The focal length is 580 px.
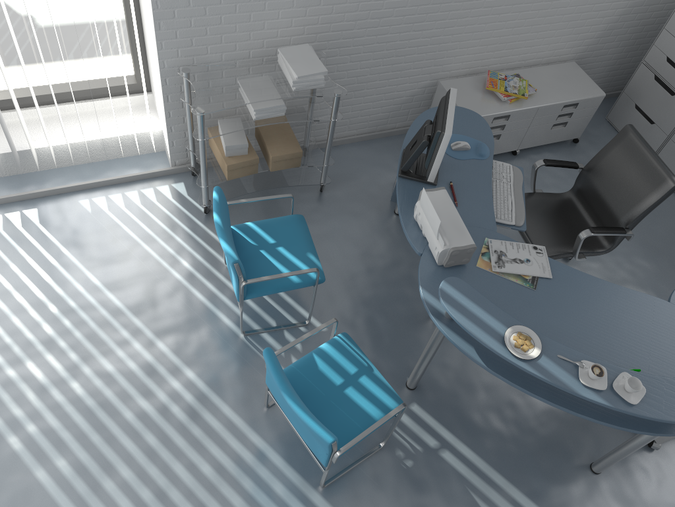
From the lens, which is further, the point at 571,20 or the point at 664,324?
the point at 571,20

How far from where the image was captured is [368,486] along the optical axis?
289 cm

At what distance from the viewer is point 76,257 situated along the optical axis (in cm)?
344

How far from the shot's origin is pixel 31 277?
10.9 ft

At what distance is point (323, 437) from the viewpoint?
229 cm

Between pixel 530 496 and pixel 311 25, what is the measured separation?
2.86 m

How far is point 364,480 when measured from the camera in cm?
290

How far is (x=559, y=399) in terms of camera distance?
2467mm

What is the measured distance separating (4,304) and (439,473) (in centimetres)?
250

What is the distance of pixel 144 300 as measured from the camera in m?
3.34

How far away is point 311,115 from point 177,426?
188 cm

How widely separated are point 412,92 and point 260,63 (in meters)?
1.29

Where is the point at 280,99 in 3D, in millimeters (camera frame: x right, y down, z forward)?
(-330, -891, 3385)

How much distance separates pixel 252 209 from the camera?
152 inches

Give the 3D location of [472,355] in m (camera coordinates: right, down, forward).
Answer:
(0.58, 0.44, 2.54)

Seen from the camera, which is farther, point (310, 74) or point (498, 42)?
point (498, 42)

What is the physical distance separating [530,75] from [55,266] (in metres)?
3.53

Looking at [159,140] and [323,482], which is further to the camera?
[159,140]

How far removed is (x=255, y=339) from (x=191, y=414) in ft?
1.75

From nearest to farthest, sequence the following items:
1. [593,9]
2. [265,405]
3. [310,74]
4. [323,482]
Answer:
[323,482] < [265,405] < [310,74] < [593,9]

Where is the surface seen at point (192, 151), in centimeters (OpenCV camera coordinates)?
(-91, -64, 369)

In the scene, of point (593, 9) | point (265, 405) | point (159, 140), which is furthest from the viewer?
point (593, 9)

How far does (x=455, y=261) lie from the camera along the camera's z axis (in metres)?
2.77
